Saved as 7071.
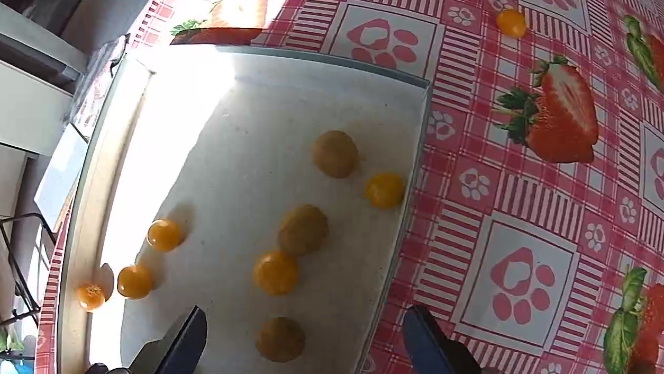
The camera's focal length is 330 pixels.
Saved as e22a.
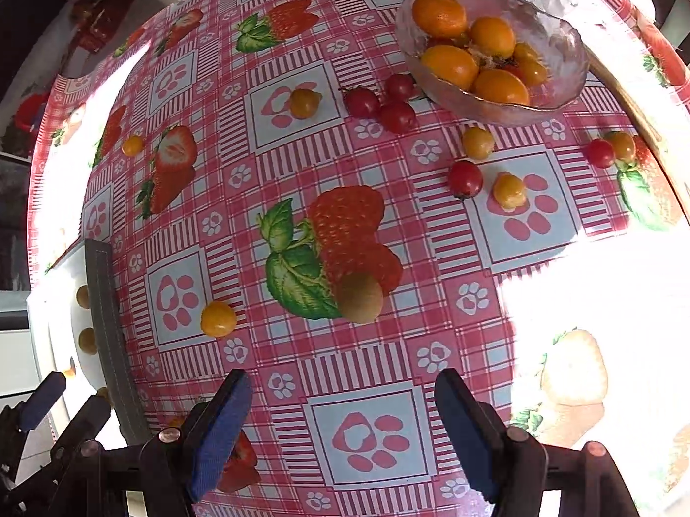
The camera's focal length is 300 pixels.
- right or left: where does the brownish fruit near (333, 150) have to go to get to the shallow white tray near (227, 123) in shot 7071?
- left
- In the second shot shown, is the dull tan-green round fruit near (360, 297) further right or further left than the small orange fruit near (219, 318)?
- right
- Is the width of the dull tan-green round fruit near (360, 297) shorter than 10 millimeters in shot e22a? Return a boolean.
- false
